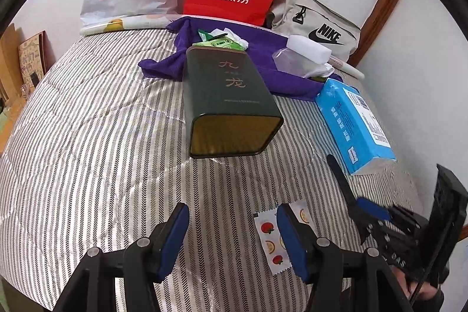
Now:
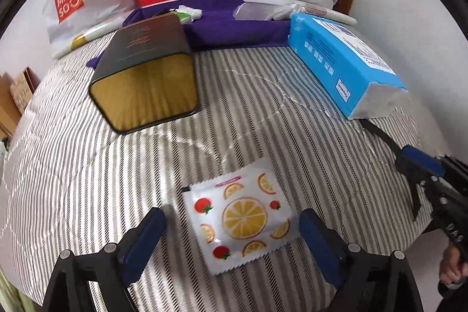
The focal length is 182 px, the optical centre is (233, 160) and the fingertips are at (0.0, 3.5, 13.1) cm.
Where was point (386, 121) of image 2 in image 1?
[374, 177]
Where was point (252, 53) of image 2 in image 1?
[291, 105]
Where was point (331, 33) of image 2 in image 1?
[355, 107]
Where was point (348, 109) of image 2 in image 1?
[353, 169]
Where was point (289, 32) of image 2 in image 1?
[320, 92]
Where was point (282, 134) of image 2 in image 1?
[312, 182]
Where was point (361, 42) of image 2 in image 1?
[372, 116]
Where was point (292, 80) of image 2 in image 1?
[318, 138]
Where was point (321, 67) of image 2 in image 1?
[340, 132]
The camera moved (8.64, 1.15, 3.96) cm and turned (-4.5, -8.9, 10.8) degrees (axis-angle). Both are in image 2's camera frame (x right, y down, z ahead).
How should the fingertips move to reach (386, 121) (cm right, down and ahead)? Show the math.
In image 1: (374, 177)
Lens distortion: too large to triangulate
Depth ≈ 16.7 cm
Right of the camera ≈ 19.8 cm
Down from the camera ≈ -5.1 cm
From the fingertips = (right, down, depth) - fingertips = (19.8, -5.1, 16.7) - (0.0, 3.5, 13.1) = (19.8, -8.6, 3.6) cm
If I closed now, would that point be between the fingertips? no
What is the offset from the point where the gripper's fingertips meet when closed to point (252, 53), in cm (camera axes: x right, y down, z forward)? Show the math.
In image 1: (291, 105)
Lens distortion: significant, but it mostly cancels in the depth
Without the rotation = (291, 105) rotated by (4.5, 8.9, -10.8) degrees = (312, 71)
Disparity in x = 312 - 252 = 60 px
Pixels from centre = 312 - 233 = 79 px
Depth = (focal length × move right - pixels from centre × move ahead) / disparity = (182 × 8.64 - 79 × 3.96) / 60 = (1572.48 - 312.84) / 60 = 1259.64 / 60 = 21.0 cm
Right of the camera ≈ 2.6 cm
Down from the camera ≈ -14.2 cm
From the fingertips = (right, down, depth) - fingertips = (2.6, -14.2, 21.0) - (0.0, 3.5, 13.1) = (2.6, -17.7, 7.9) cm
If I closed now, would that point be between the fingertips? no
